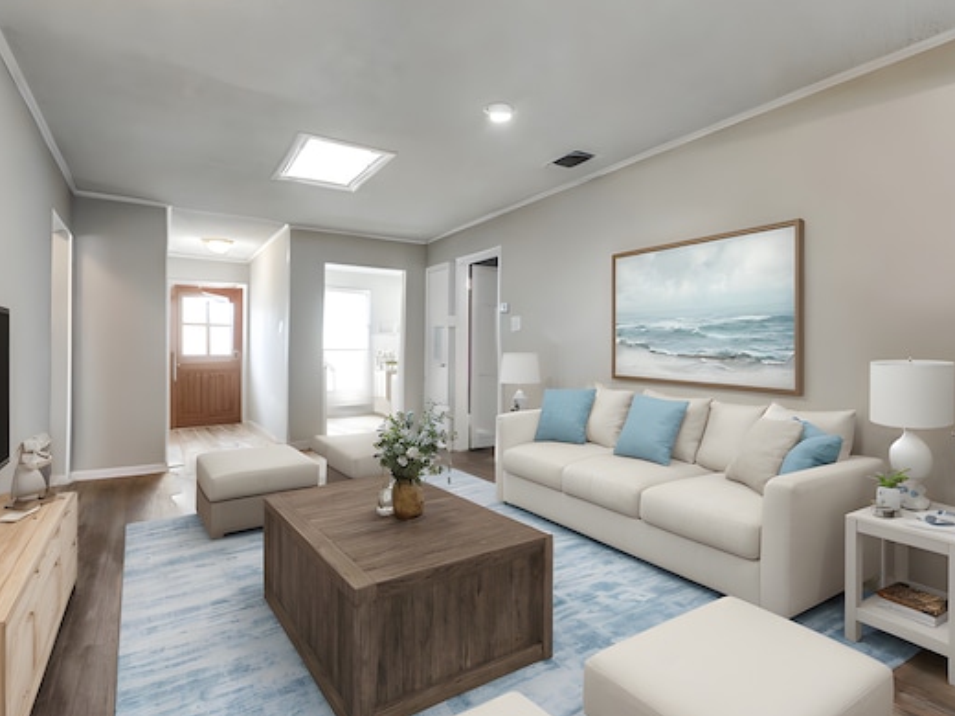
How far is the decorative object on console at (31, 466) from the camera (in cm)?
241.4
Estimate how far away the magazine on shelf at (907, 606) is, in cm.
220.7
